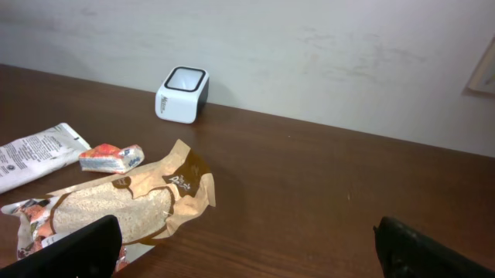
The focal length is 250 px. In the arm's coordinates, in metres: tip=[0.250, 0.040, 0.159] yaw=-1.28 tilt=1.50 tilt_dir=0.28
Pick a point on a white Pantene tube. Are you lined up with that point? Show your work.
White Pantene tube: pixel (40, 153)
Spot straight below the gripper: below the image
Error right in the image ≈ -0.271 m
Error up in the image ≈ 0.223 m
Image right, in the arm's axes = (cos(yaw), sin(yaw)) = (cos(-1.28), sin(-1.28)) = (0.287, -0.958)
Image up, in the arm's axes = (-sin(yaw), cos(yaw)) = (0.958, 0.287)
Move = error right × image right + error up × image up = -0.271 × (0.287, -0.958) + 0.223 × (0.958, 0.287) = (0.136, 0.324) m
Goal = tip + move = (0.250, 0.040) + (0.136, 0.324) = (0.386, 0.364) m
Length of the move = √(0.136² + 0.324²) = 0.351 m
Lined up (within 0.02 m)? 0.351 ≥ 0.02, so no
